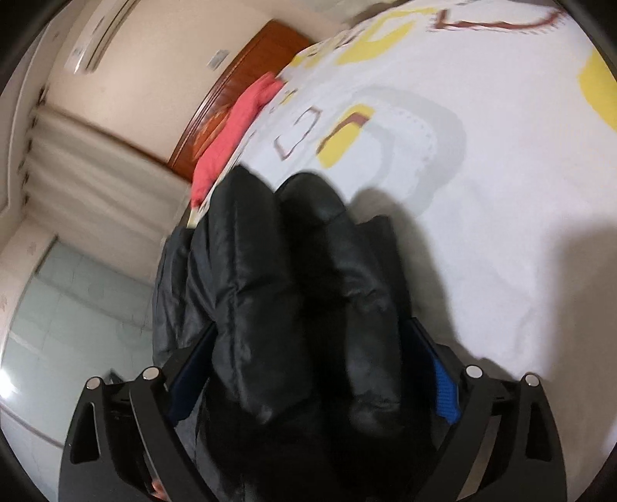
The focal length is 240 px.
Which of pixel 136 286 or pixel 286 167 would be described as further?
pixel 136 286

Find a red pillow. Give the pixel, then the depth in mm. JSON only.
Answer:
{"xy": [231, 131], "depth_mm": 1012}

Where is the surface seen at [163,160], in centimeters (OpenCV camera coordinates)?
(-114.3, -77.1, 143.6)

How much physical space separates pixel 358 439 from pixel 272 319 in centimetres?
6.0

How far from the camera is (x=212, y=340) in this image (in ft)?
0.307

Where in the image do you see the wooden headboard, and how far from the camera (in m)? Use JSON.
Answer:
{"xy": [235, 77], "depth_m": 1.133}

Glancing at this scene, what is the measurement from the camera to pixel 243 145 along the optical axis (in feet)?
2.691

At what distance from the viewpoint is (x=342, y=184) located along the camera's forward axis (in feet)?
0.654

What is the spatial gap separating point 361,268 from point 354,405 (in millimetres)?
59

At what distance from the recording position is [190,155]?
143.5 centimetres

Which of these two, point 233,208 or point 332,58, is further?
point 332,58

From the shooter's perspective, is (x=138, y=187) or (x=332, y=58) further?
(x=138, y=187)

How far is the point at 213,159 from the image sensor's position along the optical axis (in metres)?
1.103

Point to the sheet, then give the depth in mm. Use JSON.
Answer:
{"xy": [481, 216], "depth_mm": 94}

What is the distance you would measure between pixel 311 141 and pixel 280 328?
28.2 centimetres

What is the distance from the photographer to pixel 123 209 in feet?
4.786

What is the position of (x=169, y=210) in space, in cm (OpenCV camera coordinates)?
(-116.3, -40.4, 163.7)

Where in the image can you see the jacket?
(292, 278)

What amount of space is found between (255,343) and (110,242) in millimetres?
2434

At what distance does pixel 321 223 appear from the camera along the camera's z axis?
12.4 centimetres

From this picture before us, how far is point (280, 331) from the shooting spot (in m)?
0.088

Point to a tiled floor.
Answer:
(69,309)
